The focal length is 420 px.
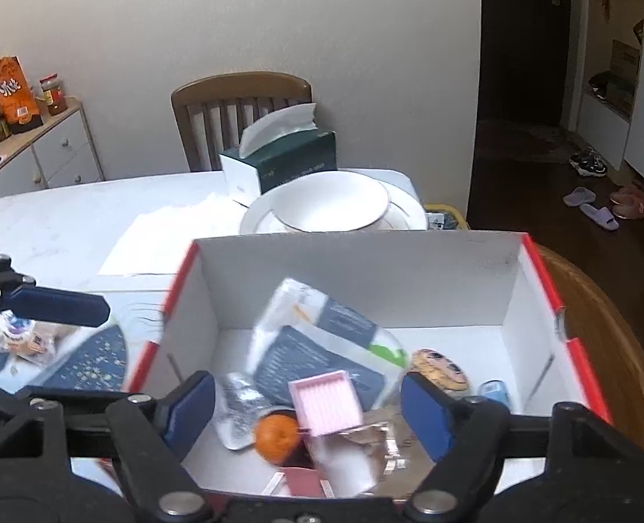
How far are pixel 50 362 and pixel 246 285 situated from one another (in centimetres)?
23.4

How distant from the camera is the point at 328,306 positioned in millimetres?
315

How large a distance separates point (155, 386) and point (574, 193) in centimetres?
231.4

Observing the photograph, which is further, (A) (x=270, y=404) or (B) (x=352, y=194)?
(B) (x=352, y=194)

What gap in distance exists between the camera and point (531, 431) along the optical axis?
79 mm

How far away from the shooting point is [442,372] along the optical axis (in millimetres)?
313

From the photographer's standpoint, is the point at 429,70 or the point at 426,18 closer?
the point at 426,18

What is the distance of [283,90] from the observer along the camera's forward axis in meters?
1.123

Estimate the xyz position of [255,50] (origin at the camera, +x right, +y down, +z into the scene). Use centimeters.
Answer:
(-19.0, -61.7, 113.8)

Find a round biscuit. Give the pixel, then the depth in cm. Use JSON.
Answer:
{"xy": [439, 364], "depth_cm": 32.0}

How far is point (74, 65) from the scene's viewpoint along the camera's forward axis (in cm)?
114.1

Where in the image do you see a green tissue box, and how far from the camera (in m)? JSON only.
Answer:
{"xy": [279, 163], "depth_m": 0.549}

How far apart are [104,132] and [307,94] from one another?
73.9 cm

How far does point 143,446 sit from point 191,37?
1.303 m

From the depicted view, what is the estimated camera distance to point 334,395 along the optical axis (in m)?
0.298

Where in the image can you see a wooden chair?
[242,117]

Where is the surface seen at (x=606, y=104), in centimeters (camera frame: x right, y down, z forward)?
(175.1, -98.0, 208.4)

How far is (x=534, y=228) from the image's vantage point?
1.795 meters

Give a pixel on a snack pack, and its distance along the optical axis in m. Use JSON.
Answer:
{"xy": [20, 336], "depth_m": 0.366}

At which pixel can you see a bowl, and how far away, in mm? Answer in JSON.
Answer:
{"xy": [331, 206], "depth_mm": 444}

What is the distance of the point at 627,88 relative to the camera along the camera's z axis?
1.838 m

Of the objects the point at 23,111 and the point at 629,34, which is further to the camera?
the point at 629,34

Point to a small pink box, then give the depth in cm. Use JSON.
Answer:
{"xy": [324, 400], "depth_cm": 29.6}
